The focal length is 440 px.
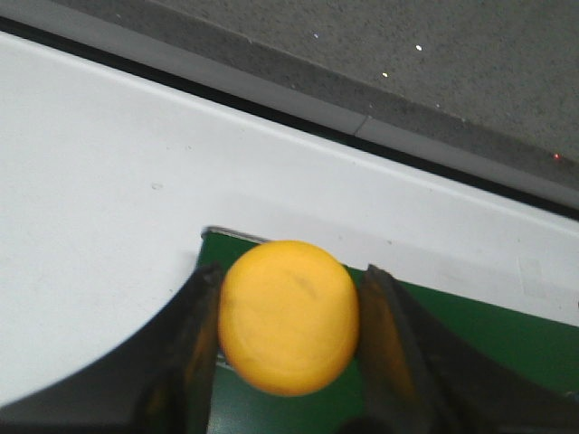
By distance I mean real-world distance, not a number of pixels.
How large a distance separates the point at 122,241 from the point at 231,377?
151 mm

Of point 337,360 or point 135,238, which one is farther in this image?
point 135,238

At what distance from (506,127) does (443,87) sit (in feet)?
0.239

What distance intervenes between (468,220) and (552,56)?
230 millimetres

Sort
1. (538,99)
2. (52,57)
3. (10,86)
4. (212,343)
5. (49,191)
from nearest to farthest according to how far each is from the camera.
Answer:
(212,343)
(49,191)
(10,86)
(52,57)
(538,99)

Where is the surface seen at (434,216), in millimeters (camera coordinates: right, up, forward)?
(156, -21, 482)

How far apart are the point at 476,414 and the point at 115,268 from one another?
1.095 ft

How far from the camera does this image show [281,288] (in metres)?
0.116

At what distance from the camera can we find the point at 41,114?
1.288ft

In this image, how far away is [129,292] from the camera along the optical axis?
346 millimetres

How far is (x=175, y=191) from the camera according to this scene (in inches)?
15.69

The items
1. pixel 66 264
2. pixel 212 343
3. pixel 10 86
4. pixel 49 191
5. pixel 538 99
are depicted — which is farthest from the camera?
pixel 538 99

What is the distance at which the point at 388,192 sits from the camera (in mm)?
477

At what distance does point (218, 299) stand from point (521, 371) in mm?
323

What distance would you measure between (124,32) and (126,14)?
2.3 cm

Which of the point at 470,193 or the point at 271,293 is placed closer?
the point at 271,293

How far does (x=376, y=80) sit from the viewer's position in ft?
1.355

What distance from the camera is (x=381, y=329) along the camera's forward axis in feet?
0.329

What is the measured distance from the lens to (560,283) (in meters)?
0.495

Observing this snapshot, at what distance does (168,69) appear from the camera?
1.457 ft

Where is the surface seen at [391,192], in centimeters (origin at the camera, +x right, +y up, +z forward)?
(10.9, 0.5, 47.9)

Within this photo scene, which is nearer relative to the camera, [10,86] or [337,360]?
[337,360]

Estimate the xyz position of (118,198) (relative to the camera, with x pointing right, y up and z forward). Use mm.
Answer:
(-145, -1, 378)
